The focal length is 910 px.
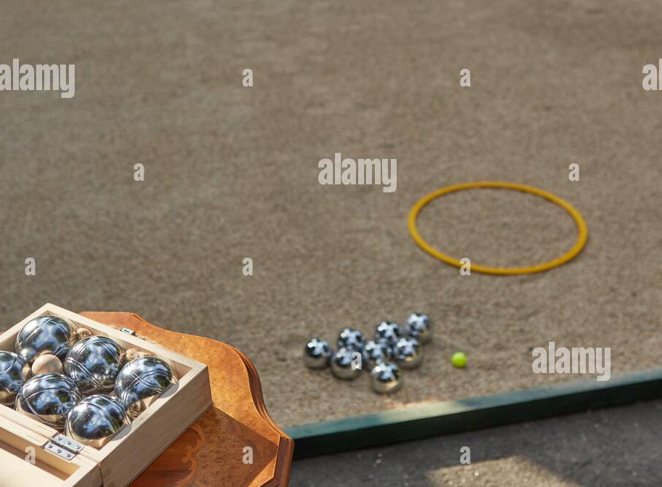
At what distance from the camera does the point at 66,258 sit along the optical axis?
3.66m

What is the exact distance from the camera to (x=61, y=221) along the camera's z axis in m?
3.91

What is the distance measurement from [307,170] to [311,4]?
2.29 m

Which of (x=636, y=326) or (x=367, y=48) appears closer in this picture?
(x=636, y=326)

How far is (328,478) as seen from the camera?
272 centimetres

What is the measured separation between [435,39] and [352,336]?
3.02 m

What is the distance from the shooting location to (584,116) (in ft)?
15.3

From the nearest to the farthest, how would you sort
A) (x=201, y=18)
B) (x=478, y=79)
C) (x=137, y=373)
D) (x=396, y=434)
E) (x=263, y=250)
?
1. (x=137, y=373)
2. (x=396, y=434)
3. (x=263, y=250)
4. (x=478, y=79)
5. (x=201, y=18)

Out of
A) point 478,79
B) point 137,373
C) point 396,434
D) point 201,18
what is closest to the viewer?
point 137,373

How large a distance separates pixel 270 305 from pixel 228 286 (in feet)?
0.69

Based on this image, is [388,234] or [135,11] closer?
[388,234]

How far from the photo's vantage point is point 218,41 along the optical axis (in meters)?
5.62

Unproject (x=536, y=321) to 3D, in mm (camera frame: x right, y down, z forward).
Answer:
(745, 281, 3269)

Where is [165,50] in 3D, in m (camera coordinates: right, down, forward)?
(-1.01, -1.18, 5.52)

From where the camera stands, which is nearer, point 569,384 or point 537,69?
point 569,384

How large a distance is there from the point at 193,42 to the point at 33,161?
161 cm

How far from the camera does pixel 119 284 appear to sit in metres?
3.50

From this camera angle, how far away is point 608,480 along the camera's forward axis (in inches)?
105

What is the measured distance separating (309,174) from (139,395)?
2475 millimetres

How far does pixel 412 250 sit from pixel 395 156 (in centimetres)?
82

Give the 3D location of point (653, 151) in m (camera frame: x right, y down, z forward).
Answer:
(1.56, -0.44, 4.32)

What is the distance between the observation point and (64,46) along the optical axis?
5.56 metres

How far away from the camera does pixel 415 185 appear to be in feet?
13.5
